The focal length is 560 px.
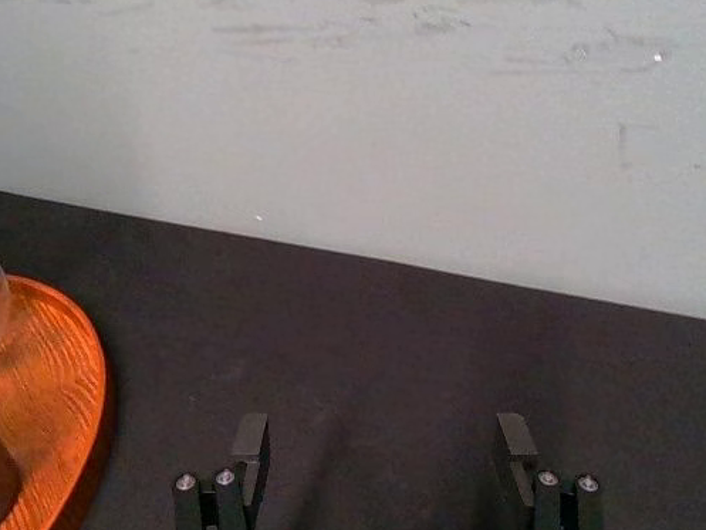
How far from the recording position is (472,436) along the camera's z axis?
0.959ft

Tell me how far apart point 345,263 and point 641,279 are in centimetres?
20.8

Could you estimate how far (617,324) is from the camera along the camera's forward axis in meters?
0.356

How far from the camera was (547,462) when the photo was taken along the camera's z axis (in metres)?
0.277

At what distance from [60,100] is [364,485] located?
0.401m

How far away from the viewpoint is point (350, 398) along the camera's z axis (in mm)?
320

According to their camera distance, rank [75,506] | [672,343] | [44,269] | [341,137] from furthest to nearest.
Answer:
[44,269] > [341,137] > [672,343] > [75,506]

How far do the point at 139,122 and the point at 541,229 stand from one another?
1.051 feet

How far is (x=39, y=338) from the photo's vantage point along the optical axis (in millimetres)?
369

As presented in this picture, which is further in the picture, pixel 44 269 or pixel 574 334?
pixel 44 269

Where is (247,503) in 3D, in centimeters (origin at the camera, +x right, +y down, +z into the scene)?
(-2.8, 6.4, 15.0)

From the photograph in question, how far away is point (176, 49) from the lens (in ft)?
1.304

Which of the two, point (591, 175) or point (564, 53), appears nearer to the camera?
point (564, 53)

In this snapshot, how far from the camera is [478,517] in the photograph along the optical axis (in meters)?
0.256

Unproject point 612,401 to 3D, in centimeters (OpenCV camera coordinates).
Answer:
(14.4, 7.5, 30.5)

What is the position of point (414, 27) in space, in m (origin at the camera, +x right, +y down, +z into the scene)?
(0.036, -0.141, 0.330)

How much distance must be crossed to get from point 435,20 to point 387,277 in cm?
17.8

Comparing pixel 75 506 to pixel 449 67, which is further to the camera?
pixel 449 67

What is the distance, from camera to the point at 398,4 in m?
0.326

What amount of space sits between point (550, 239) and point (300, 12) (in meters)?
0.220

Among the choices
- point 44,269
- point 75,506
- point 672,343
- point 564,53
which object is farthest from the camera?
point 44,269

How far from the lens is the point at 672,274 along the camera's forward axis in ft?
1.180

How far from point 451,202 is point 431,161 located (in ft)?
0.108
